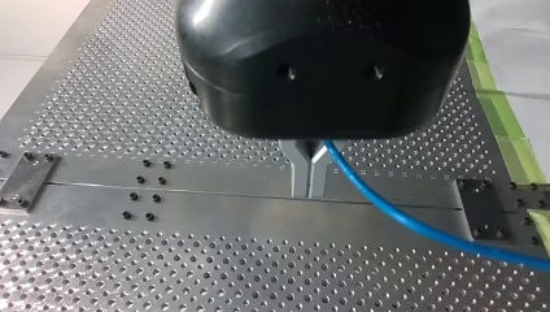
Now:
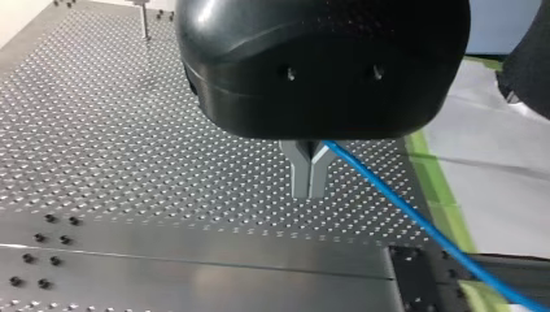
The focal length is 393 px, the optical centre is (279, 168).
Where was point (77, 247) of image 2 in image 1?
[172, 187]
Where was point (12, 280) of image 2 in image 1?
[124, 214]
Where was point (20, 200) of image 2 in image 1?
[119, 149]
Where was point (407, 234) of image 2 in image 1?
[475, 168]
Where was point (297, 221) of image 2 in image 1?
[365, 160]
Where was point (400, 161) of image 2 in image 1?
[466, 98]
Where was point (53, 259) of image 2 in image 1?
[155, 197]
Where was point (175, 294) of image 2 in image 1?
[261, 224]
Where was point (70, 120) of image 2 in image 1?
[149, 77]
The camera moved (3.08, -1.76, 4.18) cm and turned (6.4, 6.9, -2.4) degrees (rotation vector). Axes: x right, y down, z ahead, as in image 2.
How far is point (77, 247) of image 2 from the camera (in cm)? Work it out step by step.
Same point in image 1: (172, 187)
Lens distortion: small
With the camera's turn undone = (172, 187) rotated by (-6.4, -6.9, 2.4) degrees = (116, 227)
Shift in x = 116 - 77 = 39 px
Pixels from centre = 116 - 279 = -163 px
Depth = (focal length * move right - pixels from centre * move ahead) / shift = (393 * 3.08 - (-163) * 4.18) / 39 = (1210.44 - (-681.34)) / 39 = 1891.78 / 39 = 48.5 cm
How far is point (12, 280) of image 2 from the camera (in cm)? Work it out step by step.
Same point in image 1: (124, 214)
Lens distortion: small
With the camera's turn undone = (124, 214) rotated by (-6.4, -6.9, 2.4) degrees = (60, 255)
Shift in x = 60 - 12 = 48 px
Pixels from centre = 60 - 279 = -219 px
Depth = (focal length * move right - pixels from centre * move ahead) / shift = (393 * 3.08 - (-219) * 4.18) / 48 = (1210.44 - (-915.42)) / 48 = 2125.86 / 48 = 44.3 cm
